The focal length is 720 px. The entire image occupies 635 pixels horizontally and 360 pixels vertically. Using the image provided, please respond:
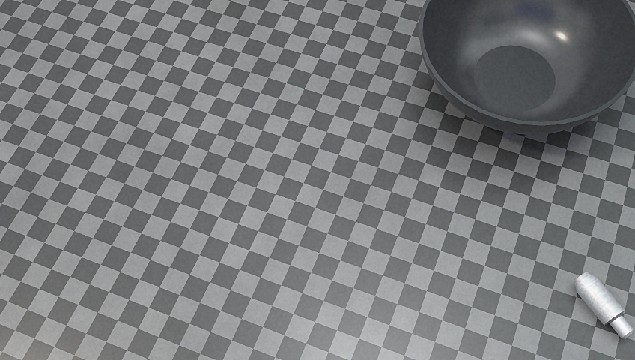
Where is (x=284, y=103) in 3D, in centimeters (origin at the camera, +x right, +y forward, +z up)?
(-2.7, 57.8, 6.1)

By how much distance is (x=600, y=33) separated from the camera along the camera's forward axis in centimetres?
55.9

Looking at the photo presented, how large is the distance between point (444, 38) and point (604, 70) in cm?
12.3

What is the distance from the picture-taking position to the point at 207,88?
589mm

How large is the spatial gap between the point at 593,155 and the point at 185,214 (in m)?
0.31

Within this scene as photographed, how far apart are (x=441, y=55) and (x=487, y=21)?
0.06 meters

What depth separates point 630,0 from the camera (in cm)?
61.1

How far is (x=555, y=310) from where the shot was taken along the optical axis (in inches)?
19.26

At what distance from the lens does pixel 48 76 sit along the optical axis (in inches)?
23.70

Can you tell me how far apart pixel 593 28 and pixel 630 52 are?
0.05 m

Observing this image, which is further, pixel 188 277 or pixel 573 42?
pixel 573 42

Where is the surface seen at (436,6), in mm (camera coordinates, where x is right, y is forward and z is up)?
(92, 559, 134)

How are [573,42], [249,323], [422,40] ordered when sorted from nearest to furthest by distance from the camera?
[249,323] < [422,40] < [573,42]

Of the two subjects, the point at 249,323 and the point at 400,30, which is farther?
the point at 400,30

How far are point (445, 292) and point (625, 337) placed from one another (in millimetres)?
117

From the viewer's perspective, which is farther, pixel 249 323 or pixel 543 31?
pixel 543 31

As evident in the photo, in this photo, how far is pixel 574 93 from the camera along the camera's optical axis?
559mm

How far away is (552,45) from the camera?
584 millimetres

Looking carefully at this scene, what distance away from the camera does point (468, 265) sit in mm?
507

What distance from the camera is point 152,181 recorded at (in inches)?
21.67

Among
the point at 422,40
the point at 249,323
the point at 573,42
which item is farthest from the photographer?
the point at 573,42

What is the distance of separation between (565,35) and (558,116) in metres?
0.08

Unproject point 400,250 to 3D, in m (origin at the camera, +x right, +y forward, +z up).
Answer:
(0.059, 0.515, -0.050)
